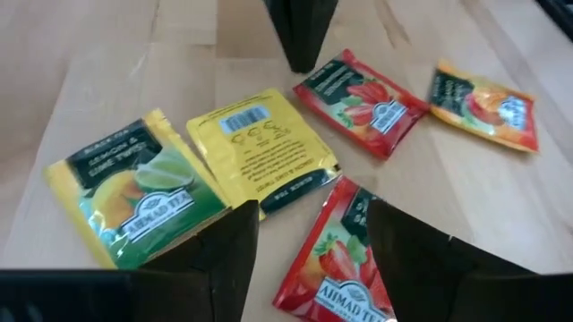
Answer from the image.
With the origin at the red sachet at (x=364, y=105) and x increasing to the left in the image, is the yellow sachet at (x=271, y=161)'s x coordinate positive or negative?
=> positive
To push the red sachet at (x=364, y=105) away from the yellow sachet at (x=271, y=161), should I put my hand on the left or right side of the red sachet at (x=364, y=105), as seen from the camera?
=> left
